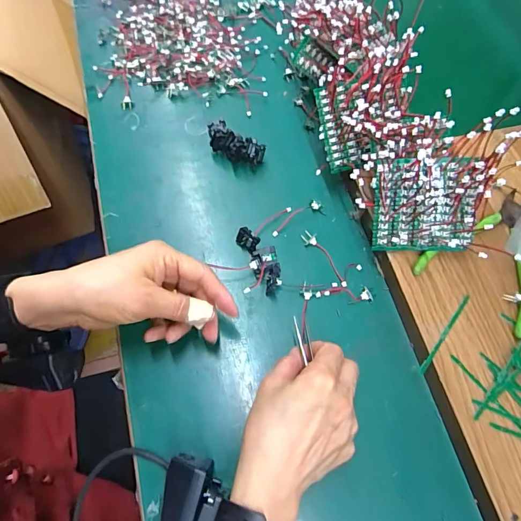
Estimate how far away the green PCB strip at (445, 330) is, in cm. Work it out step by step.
Opposite edges: (468, 295), (420, 372)
Real size ≈ 7.8 cm
Size in the image = √((468 − 420)² + (372 − 295)²) = 91 px
Focal length ≈ 390 px
Distance = focal length × real size ÷ size in the image = 390 × 7.8 ÷ 91 = 33.4 cm
